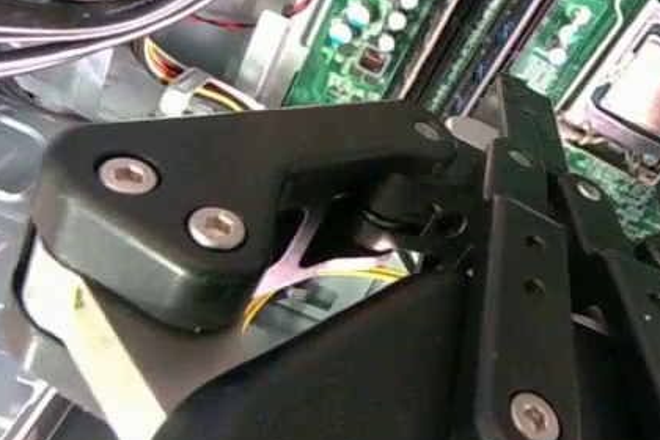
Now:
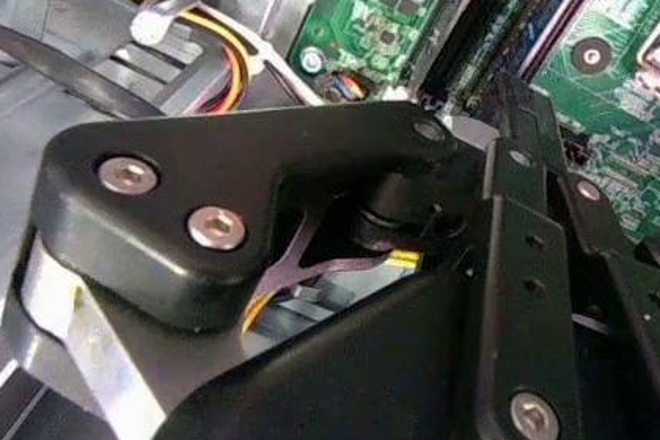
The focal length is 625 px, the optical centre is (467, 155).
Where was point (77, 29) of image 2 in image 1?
[120, 101]
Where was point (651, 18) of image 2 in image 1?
[561, 86]
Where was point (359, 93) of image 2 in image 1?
hidden
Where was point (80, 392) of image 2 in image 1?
on the gripper
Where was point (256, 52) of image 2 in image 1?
hidden
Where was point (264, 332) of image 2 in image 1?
[263, 324]
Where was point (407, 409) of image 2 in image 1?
on the gripper
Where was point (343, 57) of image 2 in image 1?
hidden
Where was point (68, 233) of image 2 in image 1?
on the gripper
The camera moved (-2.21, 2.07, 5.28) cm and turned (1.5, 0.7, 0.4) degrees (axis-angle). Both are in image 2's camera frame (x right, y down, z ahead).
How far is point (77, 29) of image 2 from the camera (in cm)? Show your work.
Match in image 1: (120, 101)
Lens distortion: small
Corrected for the turn = (120, 101) rotated by (-1.5, -0.7, -0.4) degrees = (110, 120)
Disparity in y = 120 - 29 = 91 px
Pixels from centre = 120 - 155 = -35 px
Depth = (focal length × move down - pixels from centre × move ahead) / disparity = (625 × 2.07 - (-35) × 5.28) / 91 = (1293.75 - (-184.8)) / 91 = 1478.55 / 91 = 16.2 cm
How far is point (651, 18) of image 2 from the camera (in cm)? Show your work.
Match in image 1: (561, 86)
Lens distortion: small
Corrected for the turn = (561, 86) rotated by (-1.5, -0.7, -0.4) degrees = (553, 102)
Disparity in x = 553 - 651 = -98 px
Pixels from centre = 553 - 467 = 86 px
Depth = (focal length × move right - pixels from centre × move ahead) / disparity = (625 × (-2.21) - 86 × 5.28) / (-98) = (-1381.25 - 454.08) / (-98) = -1835.33 / (-98) = 18.7 cm
